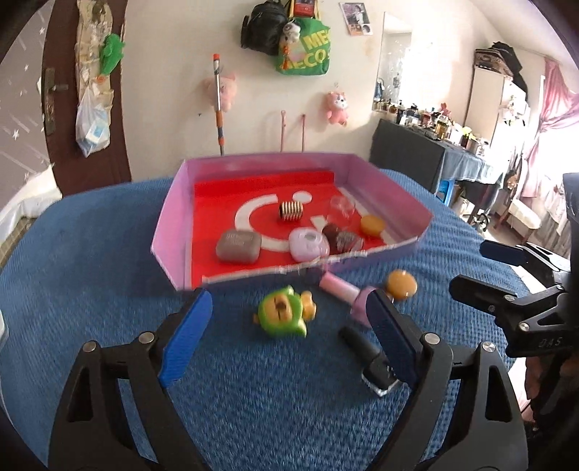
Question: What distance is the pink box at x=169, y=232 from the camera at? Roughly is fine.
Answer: about 21 centimetres

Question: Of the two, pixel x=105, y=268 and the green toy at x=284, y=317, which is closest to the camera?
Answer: the green toy at x=284, y=317

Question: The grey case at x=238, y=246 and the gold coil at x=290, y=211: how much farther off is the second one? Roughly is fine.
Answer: about 7 centimetres

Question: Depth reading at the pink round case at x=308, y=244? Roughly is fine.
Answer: about 24 centimetres

